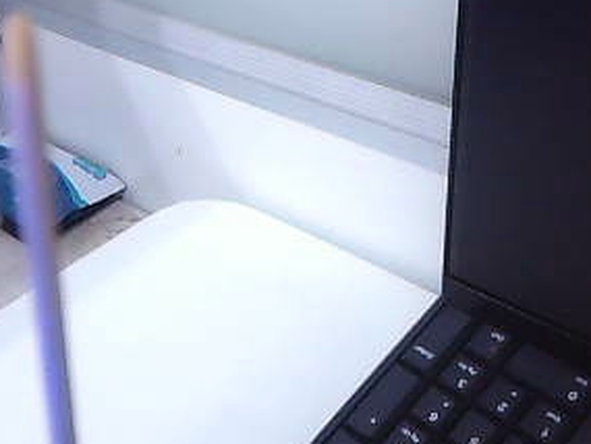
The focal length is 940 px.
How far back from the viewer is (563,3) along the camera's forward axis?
30.2cm

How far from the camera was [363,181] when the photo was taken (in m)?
0.526

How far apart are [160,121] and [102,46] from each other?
0.067 m

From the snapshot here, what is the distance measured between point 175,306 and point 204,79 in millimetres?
147

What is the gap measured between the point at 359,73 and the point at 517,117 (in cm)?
18.4

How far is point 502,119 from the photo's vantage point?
1.114ft

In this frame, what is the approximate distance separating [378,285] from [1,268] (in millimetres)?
280

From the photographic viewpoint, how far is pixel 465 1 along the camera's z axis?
0.325 m

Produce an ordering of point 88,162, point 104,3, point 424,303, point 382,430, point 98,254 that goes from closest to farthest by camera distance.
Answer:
point 382,430
point 424,303
point 98,254
point 104,3
point 88,162

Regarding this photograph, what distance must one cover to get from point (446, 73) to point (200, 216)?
0.630ft

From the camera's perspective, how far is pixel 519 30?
1.039 feet

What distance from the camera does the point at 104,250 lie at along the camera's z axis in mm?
566

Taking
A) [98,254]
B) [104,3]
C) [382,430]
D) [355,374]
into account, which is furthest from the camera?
[104,3]

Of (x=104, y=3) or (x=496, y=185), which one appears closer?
(x=496, y=185)

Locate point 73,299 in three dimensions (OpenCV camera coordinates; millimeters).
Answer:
(-126, 45, 529)

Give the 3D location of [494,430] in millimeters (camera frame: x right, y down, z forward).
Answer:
(79, 84, 393)

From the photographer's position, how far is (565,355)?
15.46 inches

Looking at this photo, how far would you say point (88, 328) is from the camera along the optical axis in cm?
50.9

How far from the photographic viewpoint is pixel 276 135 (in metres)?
0.558

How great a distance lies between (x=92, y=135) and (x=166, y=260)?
19.0 cm

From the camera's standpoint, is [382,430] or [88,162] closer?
[382,430]

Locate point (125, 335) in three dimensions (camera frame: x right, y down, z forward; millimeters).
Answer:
(-91, 61, 504)

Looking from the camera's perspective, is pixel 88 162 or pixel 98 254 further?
pixel 88 162
